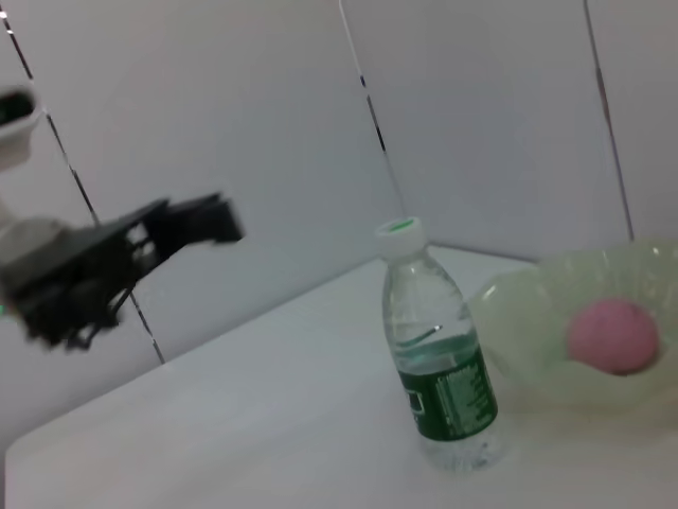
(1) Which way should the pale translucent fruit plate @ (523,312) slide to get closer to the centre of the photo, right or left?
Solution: Left
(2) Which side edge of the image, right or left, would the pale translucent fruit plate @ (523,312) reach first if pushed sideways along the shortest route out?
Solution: Right
